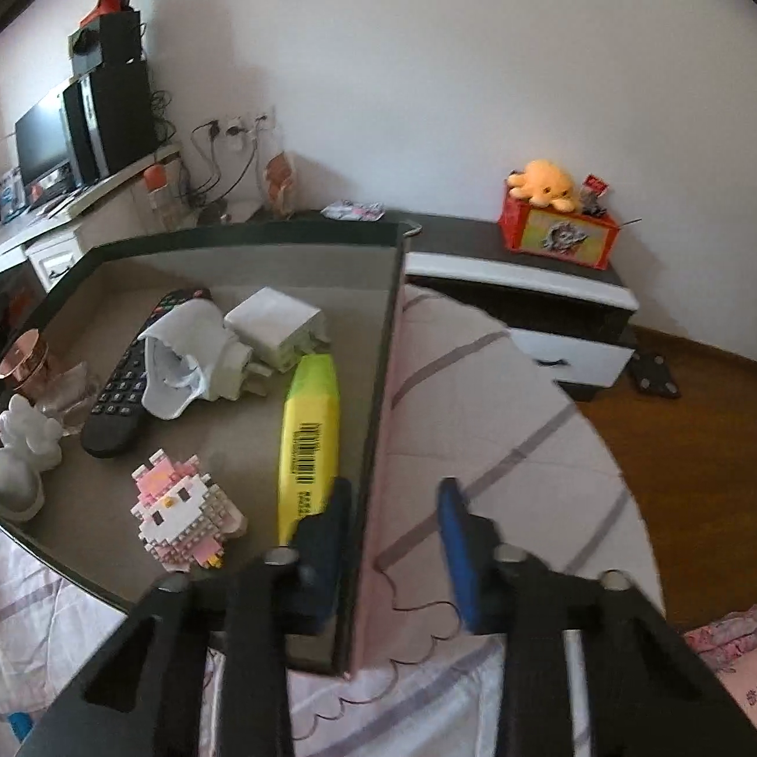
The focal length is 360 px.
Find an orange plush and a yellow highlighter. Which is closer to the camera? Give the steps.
Orange plush: pixel (545, 184), depth: about 75.6 cm
Yellow highlighter: pixel (310, 437), depth: about 15.5 cm
Depths: 15.5 < 75.6
Closer to the camera: yellow highlighter
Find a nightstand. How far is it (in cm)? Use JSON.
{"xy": [516, 303], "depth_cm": 90.2}
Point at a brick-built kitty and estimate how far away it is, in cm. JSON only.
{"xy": [184, 519], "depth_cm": 11.6}
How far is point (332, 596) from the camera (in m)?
0.072
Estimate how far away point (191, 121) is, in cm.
78.0
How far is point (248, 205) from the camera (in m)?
1.005
